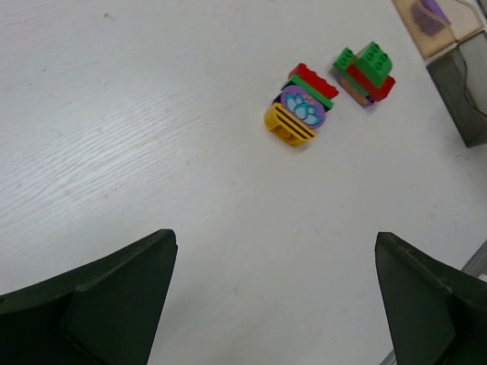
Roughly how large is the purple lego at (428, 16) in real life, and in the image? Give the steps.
Real size ≈ 5.9 cm
Endpoints: (418, 0), (439, 31)
Apparent size = sqrt((439 - 418)^2 + (31 - 0)^2) = 37 px
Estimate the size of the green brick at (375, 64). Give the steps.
Real size ≈ 4.5 cm
Endpoints: (362, 50), (387, 76)
Apparent size = sqrt((387 - 362)^2 + (76 - 50)^2) = 36 px
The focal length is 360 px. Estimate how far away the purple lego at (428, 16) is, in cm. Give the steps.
Depth = focal length * real size / apparent size = 360 * 5.9 / 37 = 57.4 cm
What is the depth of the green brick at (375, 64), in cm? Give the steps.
Depth = focal length * real size / apparent size = 360 * 4.5 / 36 = 45.0 cm
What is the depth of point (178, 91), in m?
0.41
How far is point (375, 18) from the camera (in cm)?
54.7
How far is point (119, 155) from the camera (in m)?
0.37
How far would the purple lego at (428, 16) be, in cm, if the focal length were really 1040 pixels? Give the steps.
Depth = focal length * real size / apparent size = 1040 * 5.9 / 37 = 165.8 cm
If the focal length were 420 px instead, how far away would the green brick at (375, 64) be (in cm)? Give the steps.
Depth = focal length * real size / apparent size = 420 * 4.5 / 36 = 52.5 cm
